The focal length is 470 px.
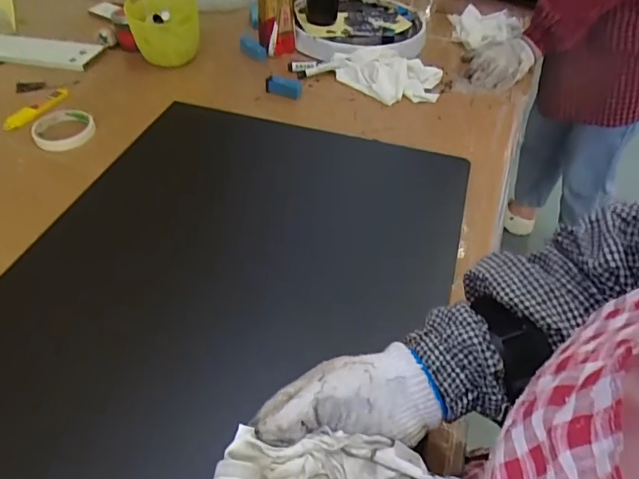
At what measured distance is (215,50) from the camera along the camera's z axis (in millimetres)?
898

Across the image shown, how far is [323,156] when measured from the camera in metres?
0.784

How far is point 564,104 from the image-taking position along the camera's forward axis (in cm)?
124.9

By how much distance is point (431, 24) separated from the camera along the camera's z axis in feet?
3.626

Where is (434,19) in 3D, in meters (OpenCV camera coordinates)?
(0.273, -0.520, 1.108)

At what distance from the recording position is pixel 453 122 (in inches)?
32.63

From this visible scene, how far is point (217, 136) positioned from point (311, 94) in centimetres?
19.8

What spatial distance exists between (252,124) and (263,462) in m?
0.589

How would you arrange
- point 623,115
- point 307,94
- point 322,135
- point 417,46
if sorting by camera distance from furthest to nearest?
point 623,115 > point 417,46 > point 307,94 > point 322,135

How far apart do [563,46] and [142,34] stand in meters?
0.879

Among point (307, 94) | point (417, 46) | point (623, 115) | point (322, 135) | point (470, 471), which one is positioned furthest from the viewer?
point (623, 115)

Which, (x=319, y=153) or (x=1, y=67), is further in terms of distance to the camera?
(x=1, y=67)

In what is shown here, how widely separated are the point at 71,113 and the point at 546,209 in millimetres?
1778

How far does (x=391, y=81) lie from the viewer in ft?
2.904

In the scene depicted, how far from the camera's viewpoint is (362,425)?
0.327 m

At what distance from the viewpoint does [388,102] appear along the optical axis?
0.888 m

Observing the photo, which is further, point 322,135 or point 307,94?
point 307,94

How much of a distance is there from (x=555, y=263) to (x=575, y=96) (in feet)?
3.554

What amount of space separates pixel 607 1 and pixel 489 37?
0.233m

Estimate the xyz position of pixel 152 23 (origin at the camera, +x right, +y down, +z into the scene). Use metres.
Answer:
(-0.300, -0.387, 0.839)

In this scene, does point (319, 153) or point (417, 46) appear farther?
point (417, 46)

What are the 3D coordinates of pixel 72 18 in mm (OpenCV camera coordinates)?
(-663, -594, 1258)

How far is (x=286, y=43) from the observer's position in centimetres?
94.2
